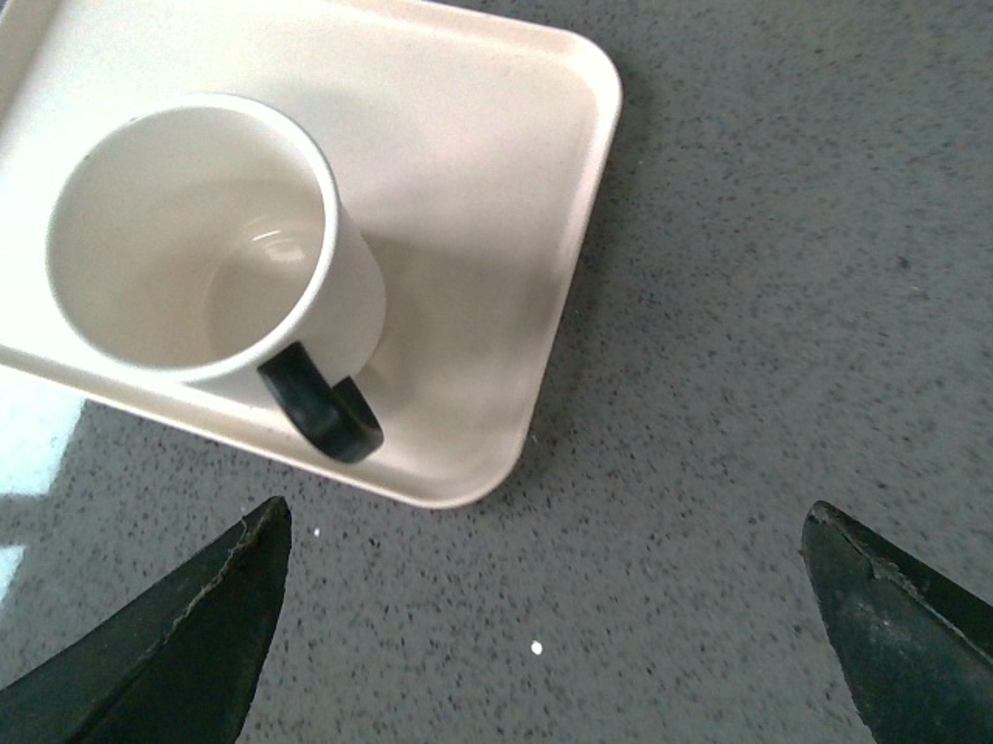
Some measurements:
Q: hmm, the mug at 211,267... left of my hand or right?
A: left
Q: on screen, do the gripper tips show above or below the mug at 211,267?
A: below
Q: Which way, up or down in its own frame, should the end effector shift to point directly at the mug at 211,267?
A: down
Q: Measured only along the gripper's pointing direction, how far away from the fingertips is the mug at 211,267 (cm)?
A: approx. 18.2 cm
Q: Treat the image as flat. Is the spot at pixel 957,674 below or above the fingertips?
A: below
